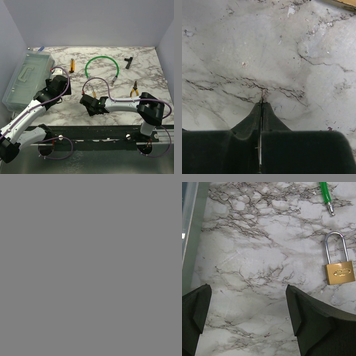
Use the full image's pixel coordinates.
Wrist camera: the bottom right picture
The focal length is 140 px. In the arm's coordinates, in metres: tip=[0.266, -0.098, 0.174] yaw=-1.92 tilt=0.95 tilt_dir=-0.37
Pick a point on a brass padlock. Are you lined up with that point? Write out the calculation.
Brass padlock: pixel (339, 272)
Going straight down, the gripper lands at: (249, 285)
Offset right in the picture ≈ 0.190 m
Offset up in the picture ≈ 0.025 m
Picture right, in the arm's axes = (cos(yaw), sin(yaw)) = (cos(-1.92), sin(-1.92)) = (-0.342, -0.940)
Picture up, in the arm's axes = (-sin(yaw), cos(yaw)) = (0.940, -0.342)
Move = offset right × picture right + offset up × picture up = 0.190 × (-0.342, -0.940) + 0.025 × (0.940, -0.342) = (-0.041, -0.187) m
Target = tip + move = (0.266, -0.098) + (-0.041, -0.187) = (0.225, -0.285) m
Length of the move = √((-0.041)² + (-0.187)²) = 0.191 m
Lined up (within 0.02 m)? 0.191 ≥ 0.02, so no
